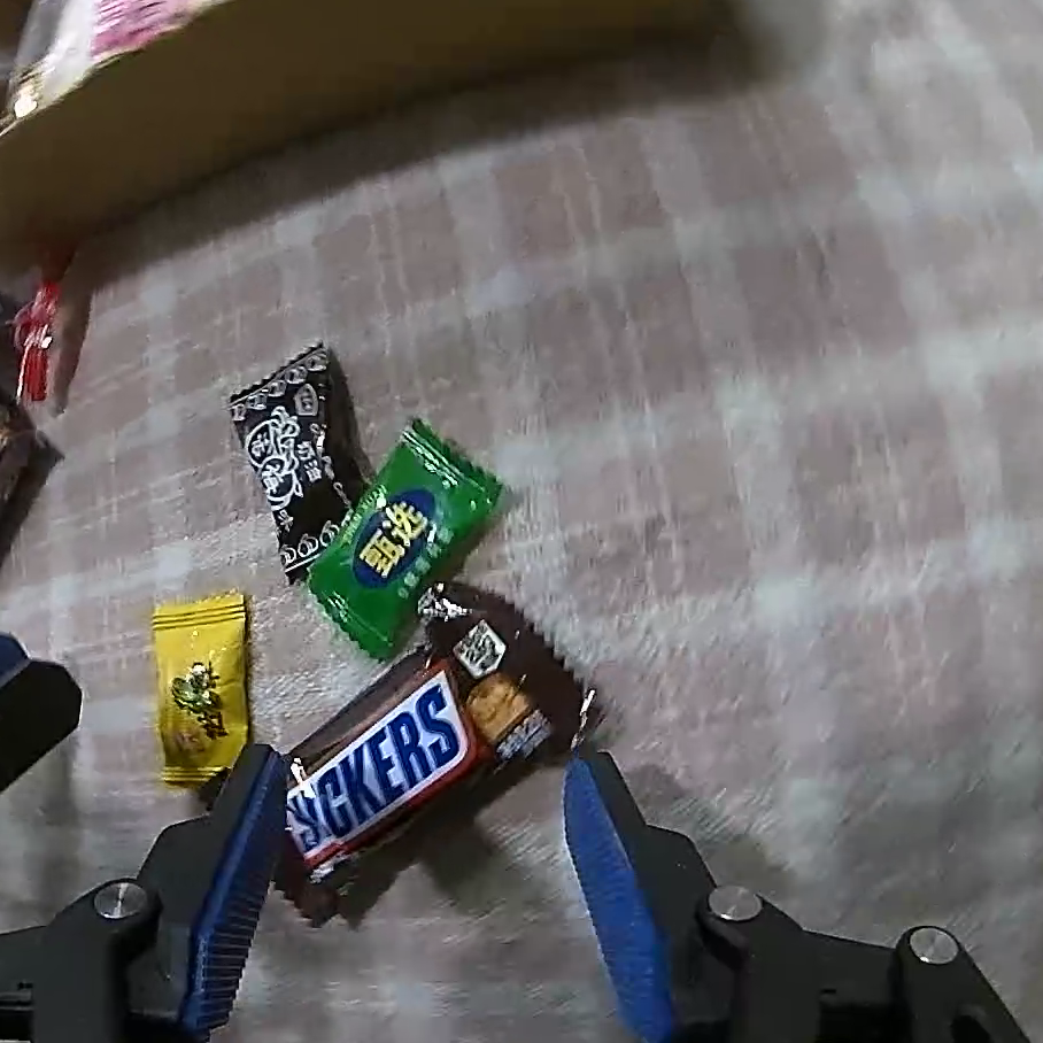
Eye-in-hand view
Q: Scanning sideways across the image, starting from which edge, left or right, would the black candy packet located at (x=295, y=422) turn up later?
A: Right
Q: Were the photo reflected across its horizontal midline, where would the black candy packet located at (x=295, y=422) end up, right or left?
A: Left
